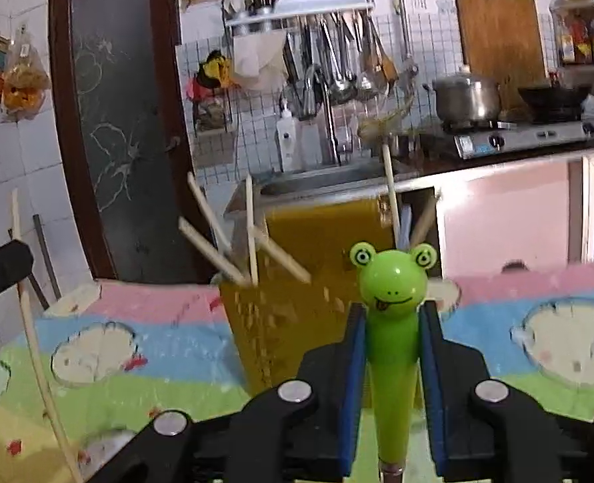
> Please tell me the depth of pixel x=298, y=211 as seen from the camera.
Options: 37 centimetres | 57 centimetres
37 centimetres
> Straight-line distance, pixel x=585, y=13 to pixel x=81, y=391?
Options: 225 centimetres | 145 centimetres
225 centimetres
> Along the viewing direction, how far away is pixel x=186, y=299?
Options: 36 centimetres | 61 centimetres | 101 centimetres
61 centimetres
> what depth is pixel x=96, y=220 at
Options: 172 centimetres | 90 centimetres | 328 centimetres
172 centimetres
> Give me the depth of pixel x=81, y=391.
Options: 41 centimetres | 20 centimetres | 88 centimetres
41 centimetres
> How far from the camera would you say pixel x=335, y=102 is?
Options: 75 centimetres | 151 centimetres | 37 centimetres | 303 centimetres
151 centimetres
